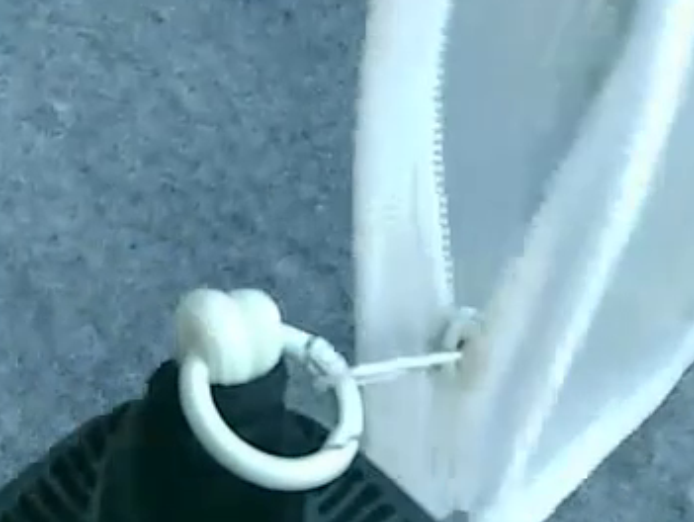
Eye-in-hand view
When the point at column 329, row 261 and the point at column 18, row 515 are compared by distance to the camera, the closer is the point at column 18, row 515.
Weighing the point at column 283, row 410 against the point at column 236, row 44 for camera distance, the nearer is the point at column 283, row 410.
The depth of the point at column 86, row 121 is 295 mm.
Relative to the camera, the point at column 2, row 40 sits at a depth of 308 mm.
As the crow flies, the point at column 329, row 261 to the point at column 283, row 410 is 171 mm.
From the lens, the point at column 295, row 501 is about 104 mm away.
